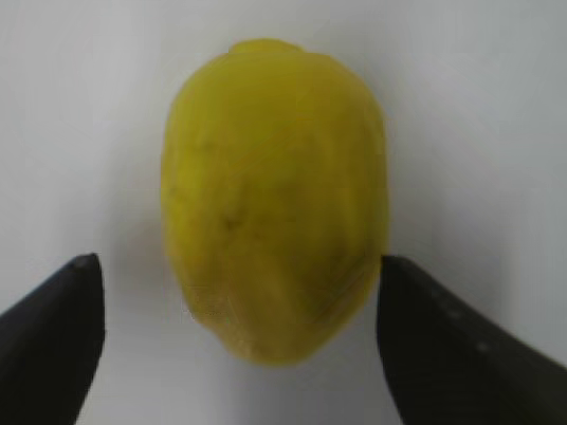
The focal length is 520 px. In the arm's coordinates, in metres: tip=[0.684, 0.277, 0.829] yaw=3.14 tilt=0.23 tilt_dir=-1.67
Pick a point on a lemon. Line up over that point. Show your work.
Lemon: pixel (273, 202)
Going straight down, the gripper lands at: (241, 296)
Offset right in the image ≈ 0.006 m
Offset up in the image ≈ 0.026 m
Image right, in the arm's axes = (cos(yaw), sin(yaw)) = (cos(3.14), sin(3.14)) = (-1.000, 0.002)
Image up, in the arm's axes = (-sin(yaw), cos(yaw)) = (-0.002, -1.000)
Move = offset right · image right + offset up · image up = 0.006 · (-1.000, 0.002) + 0.026 · (-0.002, -1.000) = (-0.006, -0.026) m
New position = tip + move = (0.684, 0.277) + (-0.006, -0.026) = (0.678, 0.251) m
Distance to move = √((-0.006)² + (-0.026)²) = 0.027 m
Lined up before moving (within 0.02 m)? 0.027 ≥ 0.02, so no
